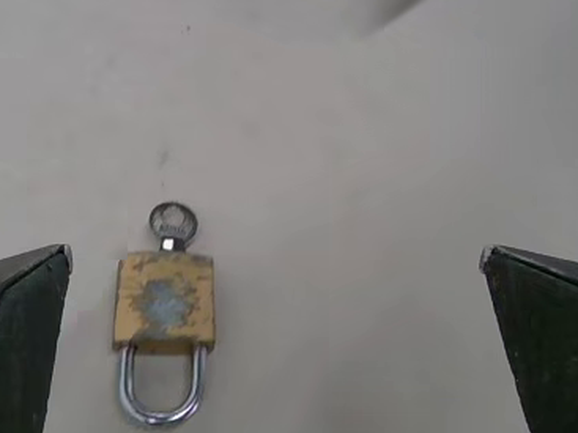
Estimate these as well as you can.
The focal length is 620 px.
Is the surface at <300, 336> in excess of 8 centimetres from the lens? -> yes
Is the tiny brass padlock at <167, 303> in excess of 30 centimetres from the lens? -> no
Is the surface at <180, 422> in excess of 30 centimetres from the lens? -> no
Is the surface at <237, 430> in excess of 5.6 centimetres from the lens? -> yes
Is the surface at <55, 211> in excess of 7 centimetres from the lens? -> yes
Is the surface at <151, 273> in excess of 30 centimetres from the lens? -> no
